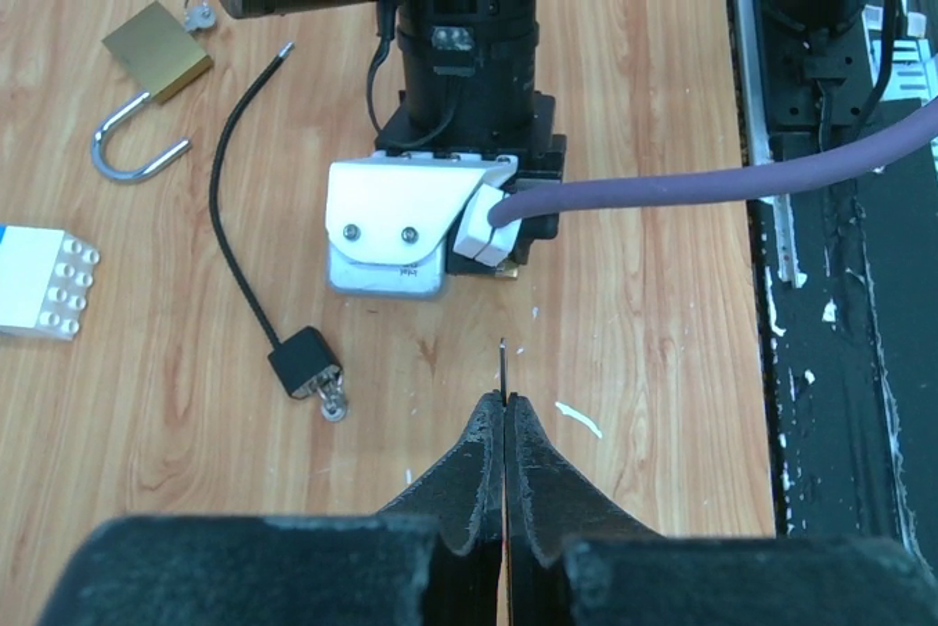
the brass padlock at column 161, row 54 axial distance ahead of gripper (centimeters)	34.1
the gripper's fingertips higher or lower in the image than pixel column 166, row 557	higher
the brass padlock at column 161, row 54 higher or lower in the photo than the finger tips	higher
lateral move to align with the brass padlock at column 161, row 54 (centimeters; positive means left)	25.0
